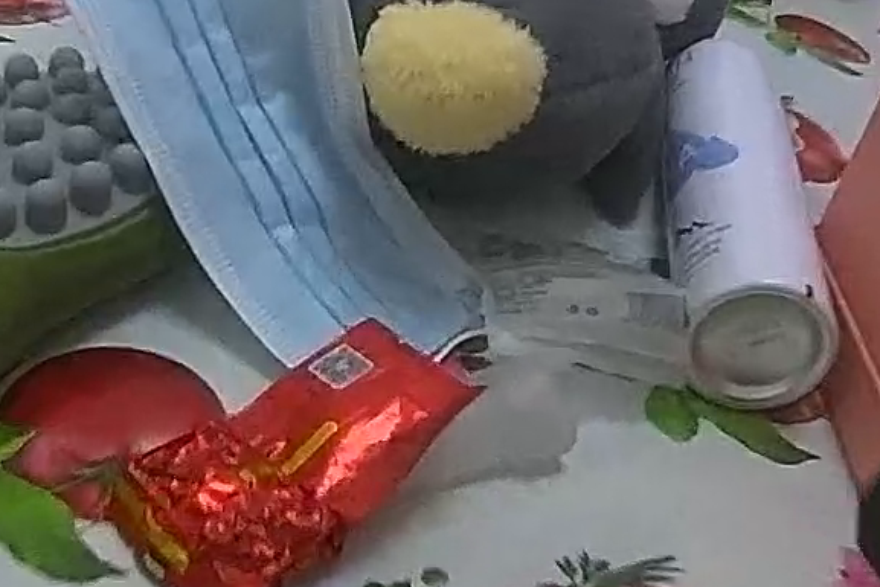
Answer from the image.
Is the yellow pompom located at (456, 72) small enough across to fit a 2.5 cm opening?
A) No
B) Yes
A

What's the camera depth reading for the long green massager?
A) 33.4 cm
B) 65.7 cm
A

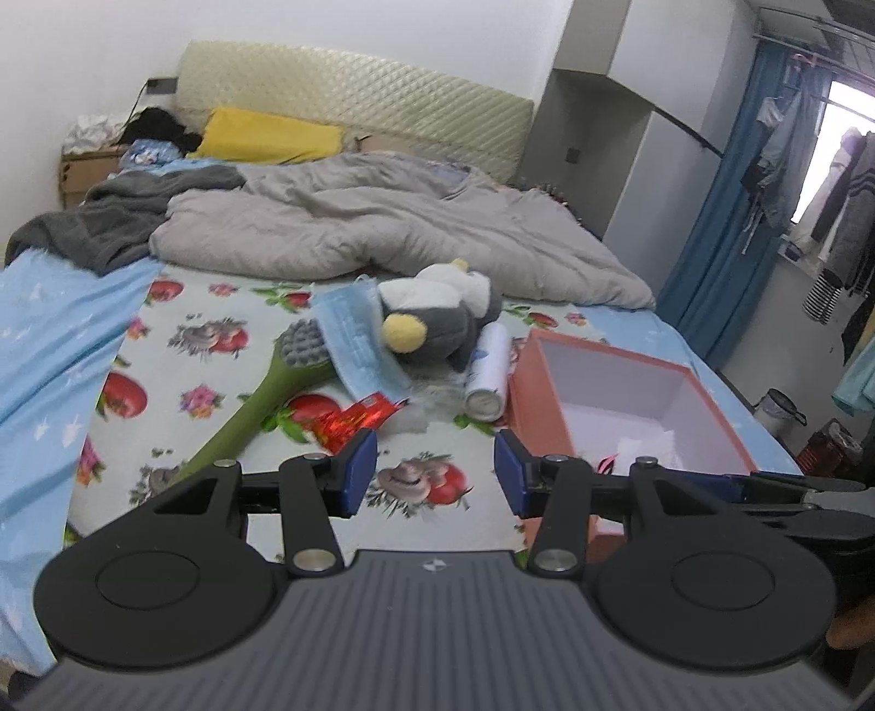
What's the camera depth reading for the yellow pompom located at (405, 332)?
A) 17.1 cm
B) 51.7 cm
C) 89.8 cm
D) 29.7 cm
B

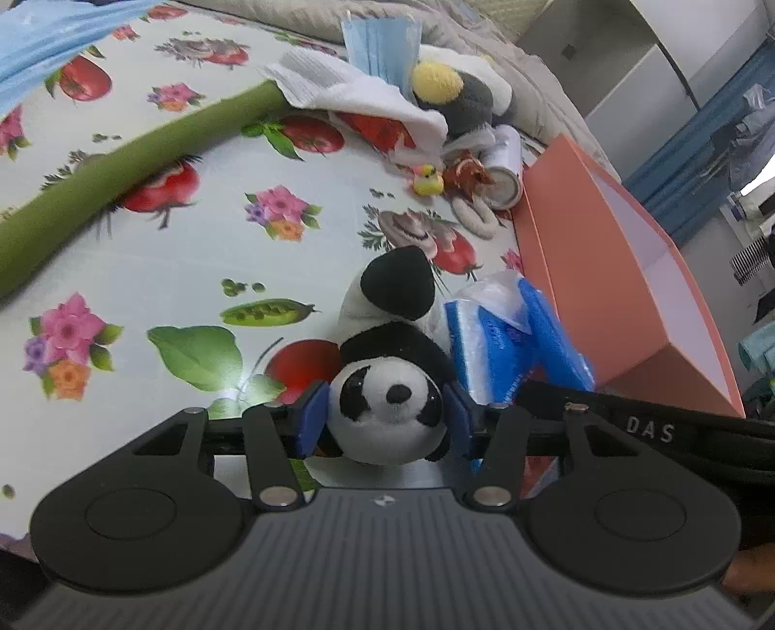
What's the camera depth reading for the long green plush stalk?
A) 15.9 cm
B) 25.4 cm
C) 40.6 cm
A

